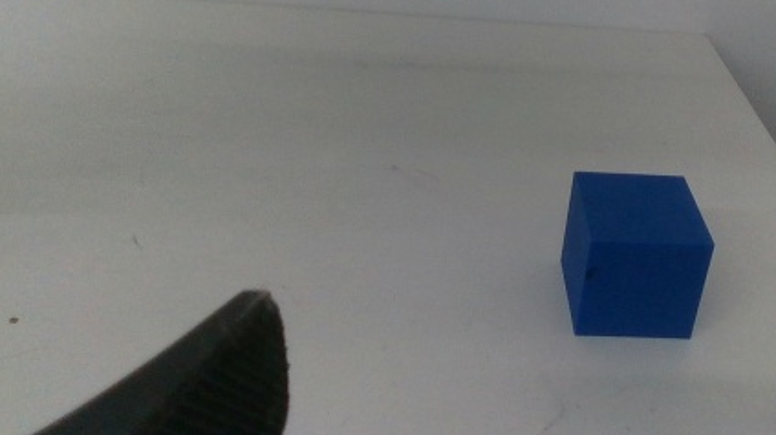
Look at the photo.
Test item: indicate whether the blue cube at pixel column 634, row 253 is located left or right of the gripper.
right
